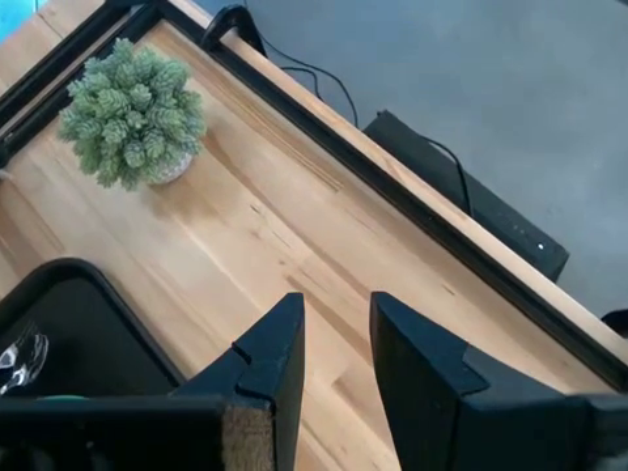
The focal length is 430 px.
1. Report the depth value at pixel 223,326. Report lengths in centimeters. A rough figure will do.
46 centimeters
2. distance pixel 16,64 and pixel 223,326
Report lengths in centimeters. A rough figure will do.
51 centimeters
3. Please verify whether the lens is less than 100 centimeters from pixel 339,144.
Yes
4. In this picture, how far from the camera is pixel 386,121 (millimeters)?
916 millimeters
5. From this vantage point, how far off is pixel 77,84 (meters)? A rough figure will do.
0.41 meters
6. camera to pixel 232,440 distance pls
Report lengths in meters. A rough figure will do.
0.04 meters
